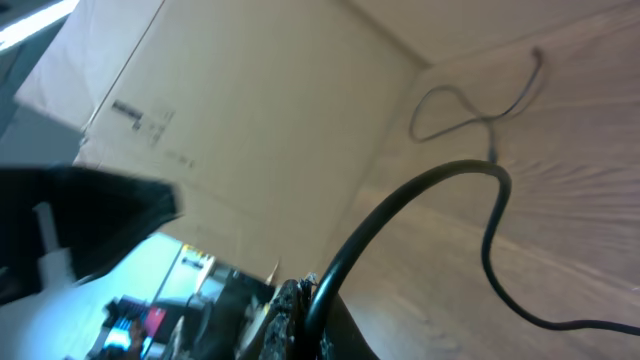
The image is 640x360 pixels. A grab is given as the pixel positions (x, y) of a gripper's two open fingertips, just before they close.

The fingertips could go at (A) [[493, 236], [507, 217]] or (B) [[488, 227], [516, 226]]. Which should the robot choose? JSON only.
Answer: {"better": "B", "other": "too_narrow"}

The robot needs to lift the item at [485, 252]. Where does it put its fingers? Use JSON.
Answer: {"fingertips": [[483, 231], [506, 234]]}

